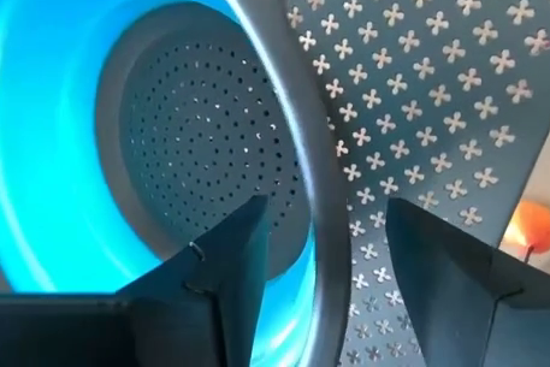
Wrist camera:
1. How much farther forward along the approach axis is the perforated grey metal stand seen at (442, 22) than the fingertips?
Close to 4.7 cm.
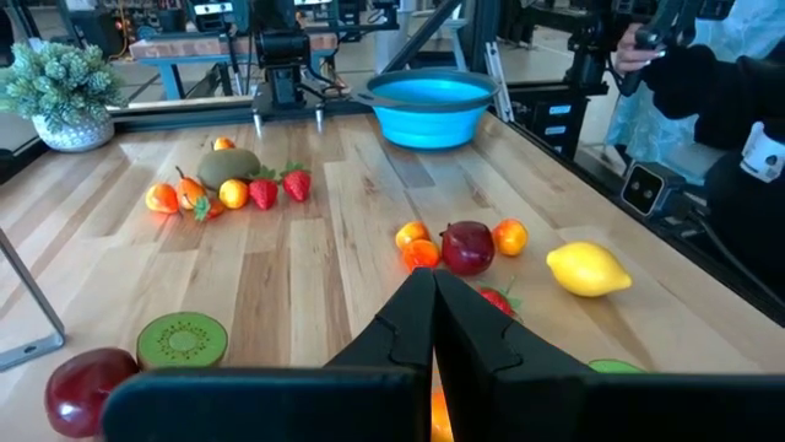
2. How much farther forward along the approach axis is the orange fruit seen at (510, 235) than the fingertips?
Close to 24.6 cm.
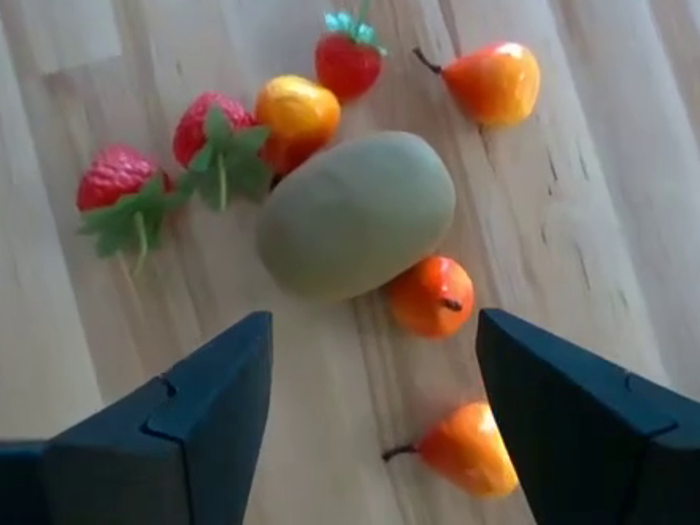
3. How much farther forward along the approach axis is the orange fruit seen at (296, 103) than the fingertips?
Close to 8.7 cm.
